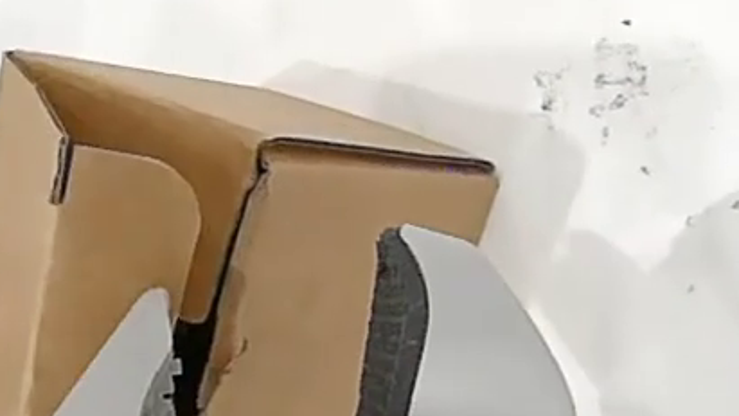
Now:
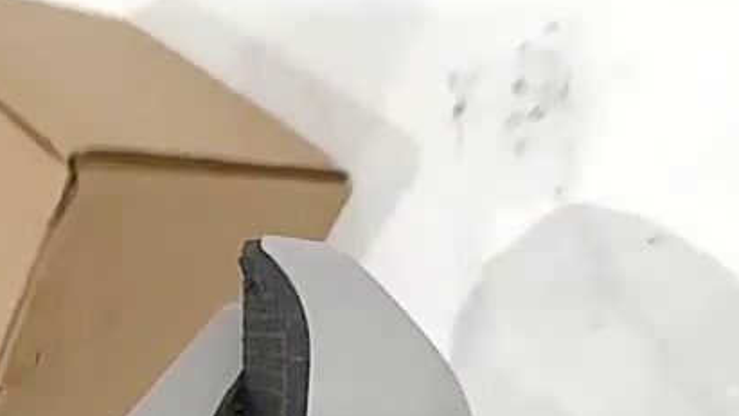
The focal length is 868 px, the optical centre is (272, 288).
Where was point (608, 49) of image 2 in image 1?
[703, 59]
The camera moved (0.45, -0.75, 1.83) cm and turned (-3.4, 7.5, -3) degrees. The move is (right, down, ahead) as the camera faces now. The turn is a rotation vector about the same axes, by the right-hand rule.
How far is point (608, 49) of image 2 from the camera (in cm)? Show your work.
Match in image 1: (703, 59)
Lens distortion: too large to triangulate
Estimated depth ≈ 14.9 cm
